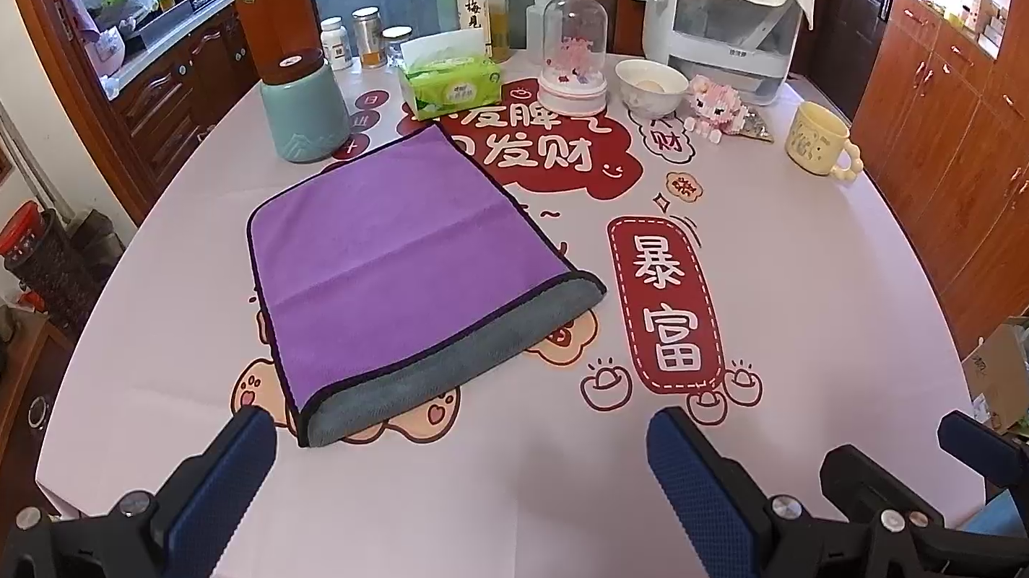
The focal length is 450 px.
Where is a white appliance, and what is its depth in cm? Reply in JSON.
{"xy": [726, 22], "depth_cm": 52.1}
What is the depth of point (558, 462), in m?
0.315
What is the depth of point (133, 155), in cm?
113.5
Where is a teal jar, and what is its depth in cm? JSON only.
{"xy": [308, 120], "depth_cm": 52.6}
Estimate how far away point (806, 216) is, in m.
0.451
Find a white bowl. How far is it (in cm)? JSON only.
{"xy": [645, 103], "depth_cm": 55.8}
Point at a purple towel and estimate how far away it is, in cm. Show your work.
Pixel: (401, 273)
Edge pixels: (272, 337), (523, 212)
Apparent span = √((523 − 272)² + (337 − 212)²) = 280 px
Physical span ≈ 28.9 cm
Distance = focal length × physical span ÷ apparent span = 450 × 28.9 ÷ 280 = 46.4 cm
